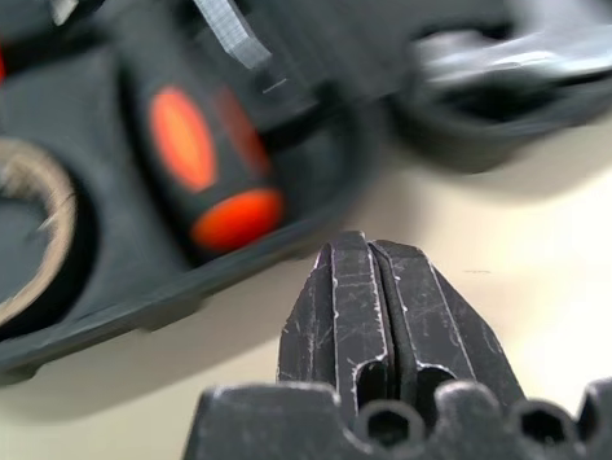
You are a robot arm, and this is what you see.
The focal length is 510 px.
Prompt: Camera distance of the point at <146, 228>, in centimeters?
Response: approximately 14.8 cm

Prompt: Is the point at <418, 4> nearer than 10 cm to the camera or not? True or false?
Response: false

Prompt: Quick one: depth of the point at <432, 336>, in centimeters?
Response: approximately 6.7 cm

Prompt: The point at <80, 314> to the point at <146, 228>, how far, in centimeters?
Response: approximately 2.9 cm

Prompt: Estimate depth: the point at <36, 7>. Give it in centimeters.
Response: approximately 18.2 cm

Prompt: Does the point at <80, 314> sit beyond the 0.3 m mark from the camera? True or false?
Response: false

